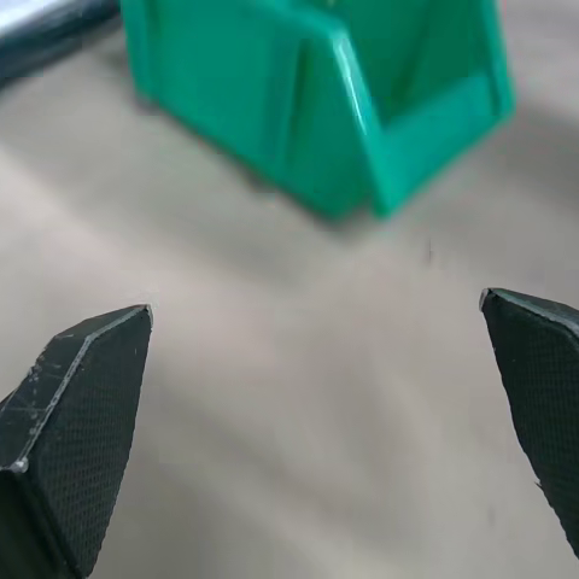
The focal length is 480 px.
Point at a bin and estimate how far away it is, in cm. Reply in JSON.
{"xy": [372, 109], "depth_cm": 15.4}
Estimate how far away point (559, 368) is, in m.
0.07
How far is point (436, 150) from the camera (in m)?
0.18
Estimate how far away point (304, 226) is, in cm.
20.7
